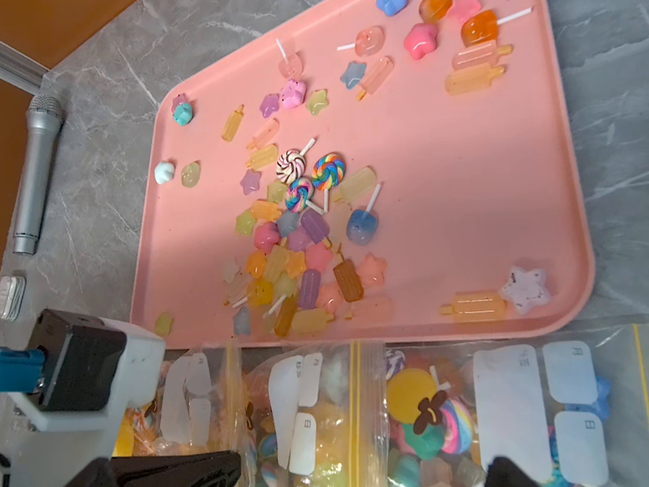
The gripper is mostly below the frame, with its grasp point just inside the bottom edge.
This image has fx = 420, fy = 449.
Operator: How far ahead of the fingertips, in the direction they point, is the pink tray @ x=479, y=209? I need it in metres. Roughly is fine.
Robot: approx. 0.17 m
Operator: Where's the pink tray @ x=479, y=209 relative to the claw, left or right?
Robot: right
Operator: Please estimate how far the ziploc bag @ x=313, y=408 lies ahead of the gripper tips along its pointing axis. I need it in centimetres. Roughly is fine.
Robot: approx. 10 cm
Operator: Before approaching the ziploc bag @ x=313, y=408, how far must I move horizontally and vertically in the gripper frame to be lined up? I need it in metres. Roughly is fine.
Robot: right 0.01 m, then down 0.09 m
